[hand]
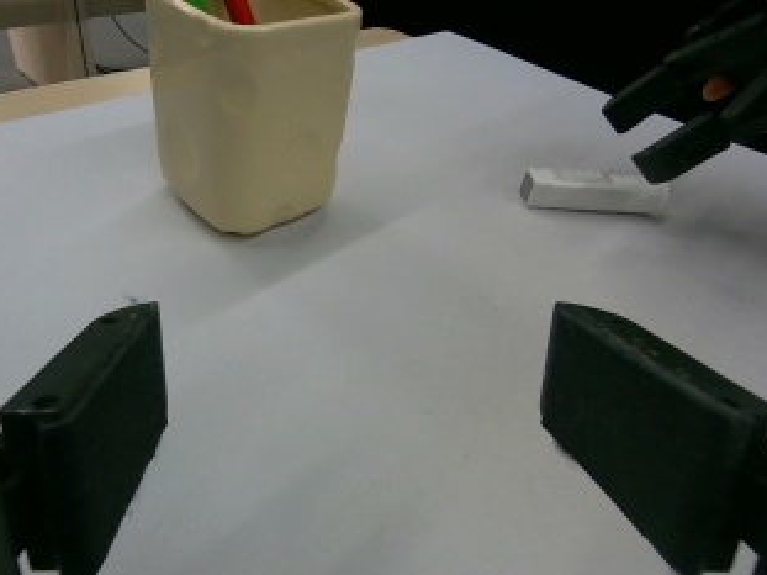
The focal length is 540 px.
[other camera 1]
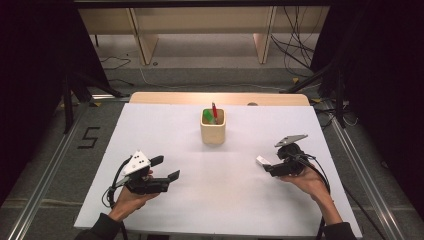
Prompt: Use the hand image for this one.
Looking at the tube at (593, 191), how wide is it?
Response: Around 2.6cm, I'd say.

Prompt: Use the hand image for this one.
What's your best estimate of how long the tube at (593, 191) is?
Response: Approximately 9.2cm.

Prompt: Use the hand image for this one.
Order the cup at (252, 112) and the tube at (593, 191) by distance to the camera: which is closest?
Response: The nearer one is the cup.

